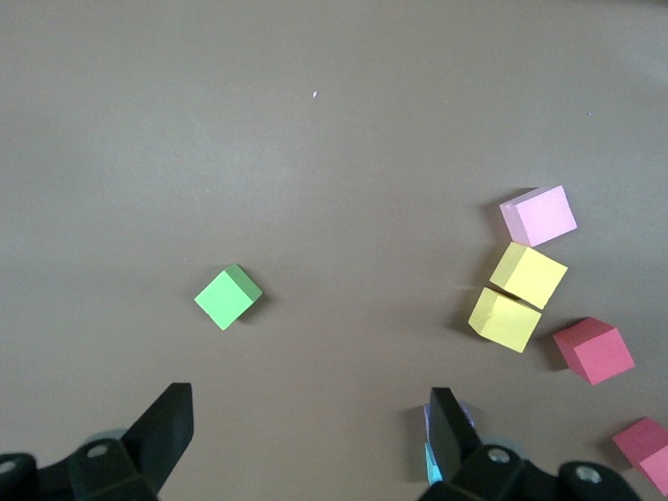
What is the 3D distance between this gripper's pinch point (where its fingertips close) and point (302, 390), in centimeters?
48.1

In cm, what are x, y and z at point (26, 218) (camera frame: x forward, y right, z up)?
(61.0, -47.3, 5.5)

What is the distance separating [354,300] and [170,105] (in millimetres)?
388

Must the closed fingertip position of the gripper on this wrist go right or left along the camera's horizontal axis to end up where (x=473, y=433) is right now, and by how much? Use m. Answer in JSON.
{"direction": "right", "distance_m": 0.050}

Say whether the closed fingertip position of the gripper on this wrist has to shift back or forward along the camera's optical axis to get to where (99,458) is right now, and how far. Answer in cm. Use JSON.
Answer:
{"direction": "back", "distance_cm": 6.3}

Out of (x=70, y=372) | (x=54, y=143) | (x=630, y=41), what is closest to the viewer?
(x=630, y=41)

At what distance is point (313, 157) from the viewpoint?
578 mm

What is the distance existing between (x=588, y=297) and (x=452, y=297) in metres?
0.196

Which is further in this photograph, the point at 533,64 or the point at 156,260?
the point at 156,260

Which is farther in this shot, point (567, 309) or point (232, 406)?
point (232, 406)

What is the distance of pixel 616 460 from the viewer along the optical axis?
61.0 cm

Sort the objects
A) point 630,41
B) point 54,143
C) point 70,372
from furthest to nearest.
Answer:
point 70,372 > point 54,143 > point 630,41

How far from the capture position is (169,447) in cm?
13.1

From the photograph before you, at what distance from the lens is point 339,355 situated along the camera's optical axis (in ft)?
2.004

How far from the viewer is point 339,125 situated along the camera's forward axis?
1.874 feet

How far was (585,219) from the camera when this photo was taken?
0.570 metres

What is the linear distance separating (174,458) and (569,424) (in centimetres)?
65.0

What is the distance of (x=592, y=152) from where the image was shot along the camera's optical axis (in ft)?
1.835

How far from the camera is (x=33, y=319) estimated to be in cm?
62.8

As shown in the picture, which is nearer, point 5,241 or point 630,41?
point 630,41

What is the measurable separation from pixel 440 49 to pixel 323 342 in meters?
0.450

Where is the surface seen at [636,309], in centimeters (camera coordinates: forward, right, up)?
(58.2, 43.4, -7.9)

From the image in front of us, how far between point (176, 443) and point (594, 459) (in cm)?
69.8

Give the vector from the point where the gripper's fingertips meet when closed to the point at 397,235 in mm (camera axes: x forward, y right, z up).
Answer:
(421, 97, 91)

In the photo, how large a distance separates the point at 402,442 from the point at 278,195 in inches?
16.54

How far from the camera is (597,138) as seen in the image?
55.6 cm

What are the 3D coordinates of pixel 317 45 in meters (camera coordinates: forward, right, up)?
(0.560, -0.027, 0.292)
